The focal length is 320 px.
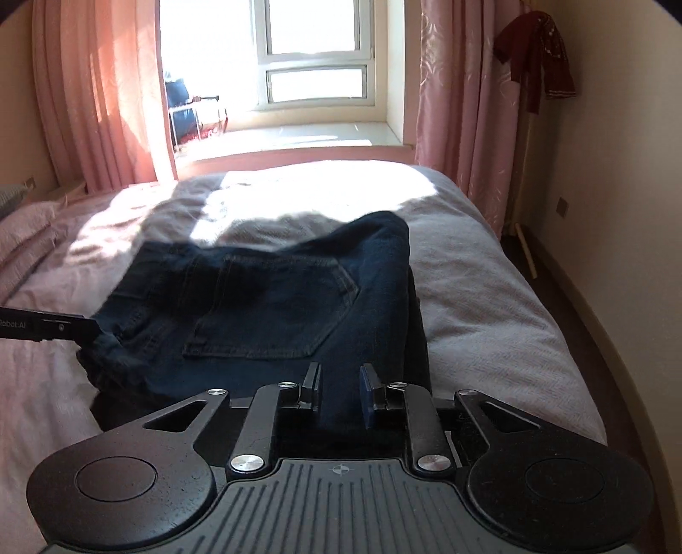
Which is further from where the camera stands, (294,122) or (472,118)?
(294,122)

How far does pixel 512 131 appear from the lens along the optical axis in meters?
1.143

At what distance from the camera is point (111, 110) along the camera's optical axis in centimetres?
110.1

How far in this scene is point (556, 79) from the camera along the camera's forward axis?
893mm

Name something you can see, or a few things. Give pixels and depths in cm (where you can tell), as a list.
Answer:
- dark red garment (537, 56): 85.5 cm
- window (316, 51)
- jeans (277, 298): 26.4 cm
- bed cover (490, 298): 40.4 cm

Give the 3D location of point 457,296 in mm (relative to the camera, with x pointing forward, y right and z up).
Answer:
(414, 158, -1)

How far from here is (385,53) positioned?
160.6cm

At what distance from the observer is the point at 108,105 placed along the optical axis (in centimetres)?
107.4

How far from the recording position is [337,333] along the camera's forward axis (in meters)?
0.221

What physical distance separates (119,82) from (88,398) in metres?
1.559

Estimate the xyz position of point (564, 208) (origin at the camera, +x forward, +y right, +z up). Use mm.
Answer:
(1246, 1099, 427)

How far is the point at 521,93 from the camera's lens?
3.391ft

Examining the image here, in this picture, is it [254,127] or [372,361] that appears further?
[254,127]

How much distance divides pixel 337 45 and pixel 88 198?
1.730 metres

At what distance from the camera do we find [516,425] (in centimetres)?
7.0

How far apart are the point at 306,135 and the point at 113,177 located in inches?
43.71

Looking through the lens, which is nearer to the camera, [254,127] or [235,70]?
[235,70]

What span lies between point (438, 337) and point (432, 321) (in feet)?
0.084
